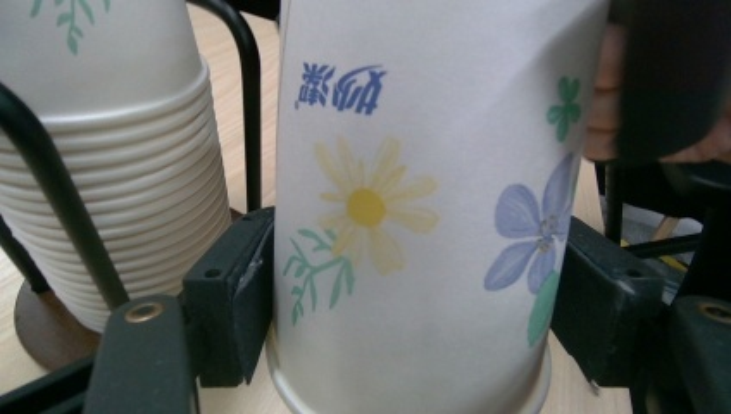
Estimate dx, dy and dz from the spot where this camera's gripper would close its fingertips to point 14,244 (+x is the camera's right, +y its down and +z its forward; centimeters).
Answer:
(-14.9, 0.7, 3.4)

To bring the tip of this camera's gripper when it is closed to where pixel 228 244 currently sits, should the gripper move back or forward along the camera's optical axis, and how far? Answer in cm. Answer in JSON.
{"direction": "back", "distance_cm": 4.1}

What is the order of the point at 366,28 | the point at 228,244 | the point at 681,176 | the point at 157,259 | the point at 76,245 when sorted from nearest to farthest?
the point at 366,28, the point at 228,244, the point at 76,245, the point at 157,259, the point at 681,176

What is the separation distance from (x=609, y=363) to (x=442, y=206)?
41 mm

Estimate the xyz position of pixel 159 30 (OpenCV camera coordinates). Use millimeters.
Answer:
(-55, -47, 98)

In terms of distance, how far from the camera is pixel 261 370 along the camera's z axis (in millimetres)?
165

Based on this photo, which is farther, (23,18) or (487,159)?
(23,18)

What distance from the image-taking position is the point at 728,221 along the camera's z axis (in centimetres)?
31.8

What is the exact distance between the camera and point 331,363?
0.06 m

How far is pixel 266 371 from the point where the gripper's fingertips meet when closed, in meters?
0.10

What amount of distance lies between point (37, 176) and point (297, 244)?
0.226ft

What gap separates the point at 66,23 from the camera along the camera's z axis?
82 millimetres

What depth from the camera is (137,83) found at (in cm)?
9.7

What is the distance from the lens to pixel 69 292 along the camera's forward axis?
0.14 metres

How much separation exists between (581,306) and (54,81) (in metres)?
0.12

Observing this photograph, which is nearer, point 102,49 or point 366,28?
point 366,28

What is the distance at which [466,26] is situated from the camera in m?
0.05

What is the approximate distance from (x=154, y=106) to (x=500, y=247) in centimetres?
9.8

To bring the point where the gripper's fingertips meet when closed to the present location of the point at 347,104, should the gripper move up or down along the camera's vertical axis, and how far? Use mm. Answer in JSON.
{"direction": "up", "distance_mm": 21}

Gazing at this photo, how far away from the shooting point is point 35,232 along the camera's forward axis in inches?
4.57

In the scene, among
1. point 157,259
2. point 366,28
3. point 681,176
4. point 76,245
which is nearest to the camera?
point 366,28

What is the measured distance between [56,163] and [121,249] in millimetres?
45

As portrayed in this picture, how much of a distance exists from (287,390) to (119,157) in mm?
78

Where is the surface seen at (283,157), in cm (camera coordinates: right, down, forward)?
(-1.3, -0.8, 6.1)

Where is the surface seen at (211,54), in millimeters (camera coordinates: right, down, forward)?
(-171, -169, 411)

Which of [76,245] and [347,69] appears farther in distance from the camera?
[76,245]

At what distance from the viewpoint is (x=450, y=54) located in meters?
0.05
